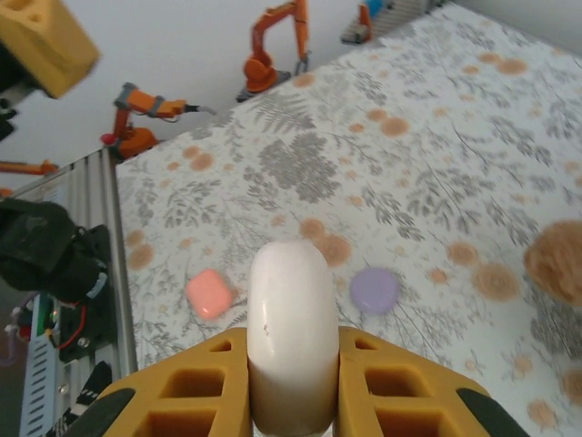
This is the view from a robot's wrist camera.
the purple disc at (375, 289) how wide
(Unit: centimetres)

4.8 centimetres

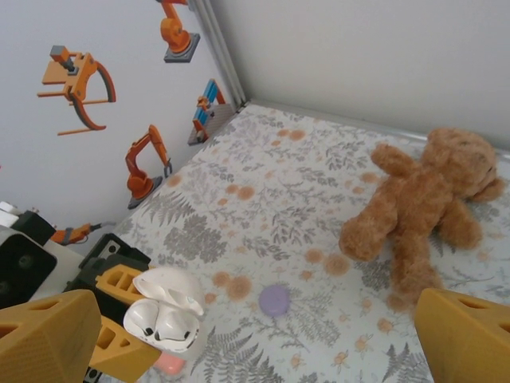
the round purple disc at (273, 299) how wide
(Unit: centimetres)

5.0 centimetres

